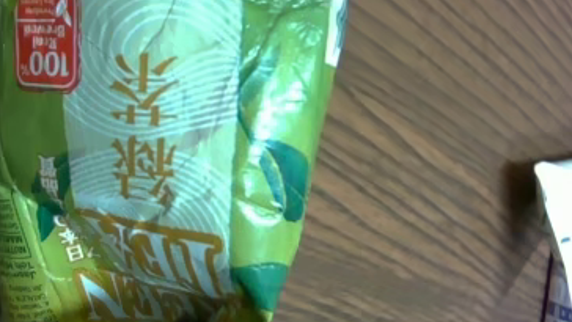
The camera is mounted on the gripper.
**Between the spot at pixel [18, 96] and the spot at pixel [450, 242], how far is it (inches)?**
8.4

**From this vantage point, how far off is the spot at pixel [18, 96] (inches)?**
3.1

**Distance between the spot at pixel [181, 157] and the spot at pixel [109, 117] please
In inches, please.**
0.5

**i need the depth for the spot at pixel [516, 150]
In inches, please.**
11.5

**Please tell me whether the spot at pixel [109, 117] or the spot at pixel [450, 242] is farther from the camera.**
spot at pixel [450, 242]

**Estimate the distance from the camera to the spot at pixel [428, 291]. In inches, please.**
9.4

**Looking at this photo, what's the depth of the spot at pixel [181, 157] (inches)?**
3.1

